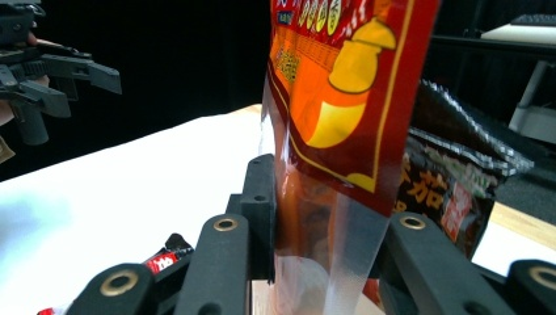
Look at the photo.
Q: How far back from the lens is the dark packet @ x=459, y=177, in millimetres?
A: 144 mm
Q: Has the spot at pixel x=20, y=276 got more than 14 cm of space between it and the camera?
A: yes
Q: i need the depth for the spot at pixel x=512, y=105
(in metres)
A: 1.647 m
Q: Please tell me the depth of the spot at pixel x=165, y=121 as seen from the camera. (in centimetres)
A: 129.9 cm
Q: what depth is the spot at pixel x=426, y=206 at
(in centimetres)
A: 17.7 cm
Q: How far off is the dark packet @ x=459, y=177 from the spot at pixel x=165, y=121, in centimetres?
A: 131.5 cm
